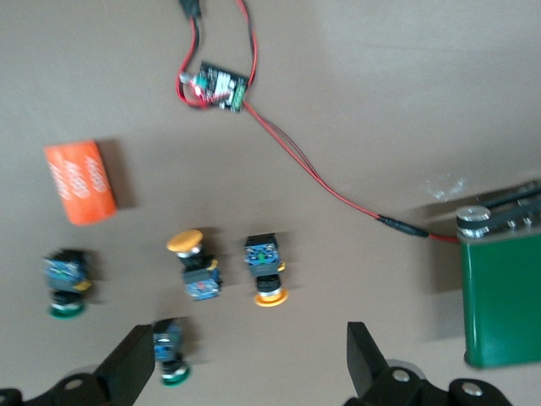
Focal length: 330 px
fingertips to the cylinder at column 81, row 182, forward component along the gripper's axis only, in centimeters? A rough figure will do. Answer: 17 centimeters
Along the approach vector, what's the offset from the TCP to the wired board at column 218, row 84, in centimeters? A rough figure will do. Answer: 17 centimeters
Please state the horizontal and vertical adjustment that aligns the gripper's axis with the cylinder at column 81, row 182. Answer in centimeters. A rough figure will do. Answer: 18 centimeters to the left and 7 centimeters up
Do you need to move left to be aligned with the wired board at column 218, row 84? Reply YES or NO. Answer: YES
